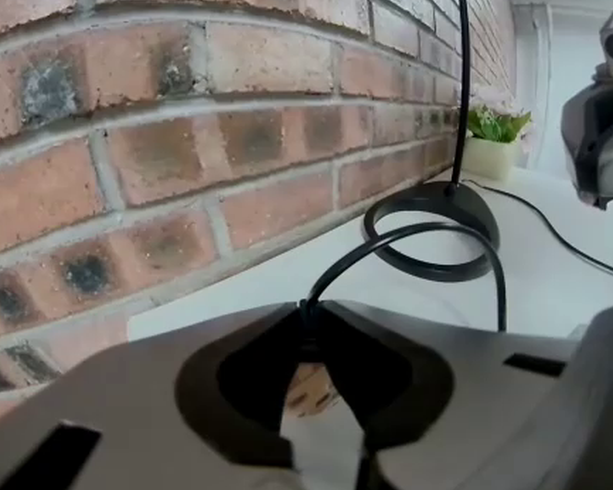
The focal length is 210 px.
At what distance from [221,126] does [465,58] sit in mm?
290

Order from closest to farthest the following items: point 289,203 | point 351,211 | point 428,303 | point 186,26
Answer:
point 186,26 < point 428,303 < point 289,203 < point 351,211

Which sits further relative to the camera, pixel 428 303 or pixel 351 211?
pixel 351 211

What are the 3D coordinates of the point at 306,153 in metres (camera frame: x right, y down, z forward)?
(0.000, -0.078, 0.171)

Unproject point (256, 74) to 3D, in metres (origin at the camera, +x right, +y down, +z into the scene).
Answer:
(-0.035, -0.114, 0.113)

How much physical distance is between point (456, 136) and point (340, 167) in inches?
16.31

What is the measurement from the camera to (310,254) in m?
0.201

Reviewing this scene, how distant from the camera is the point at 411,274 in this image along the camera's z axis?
16.8 centimetres

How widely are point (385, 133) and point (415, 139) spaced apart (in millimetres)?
91

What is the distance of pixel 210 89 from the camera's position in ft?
0.335

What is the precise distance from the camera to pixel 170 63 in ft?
0.264

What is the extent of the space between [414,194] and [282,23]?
0.248 meters

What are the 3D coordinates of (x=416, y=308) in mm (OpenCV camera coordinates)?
(76, 47, 143)

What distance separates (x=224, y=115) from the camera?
0.381 feet

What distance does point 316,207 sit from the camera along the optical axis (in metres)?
0.208

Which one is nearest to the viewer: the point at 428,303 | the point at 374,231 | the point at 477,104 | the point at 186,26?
the point at 186,26

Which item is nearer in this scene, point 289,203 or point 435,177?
point 289,203

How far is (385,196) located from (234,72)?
24.4 cm

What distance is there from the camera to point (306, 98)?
0.145 m

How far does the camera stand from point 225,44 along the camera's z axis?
0.299 feet

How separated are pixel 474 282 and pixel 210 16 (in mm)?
272

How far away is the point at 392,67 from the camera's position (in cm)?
18.5

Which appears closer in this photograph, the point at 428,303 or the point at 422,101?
the point at 428,303
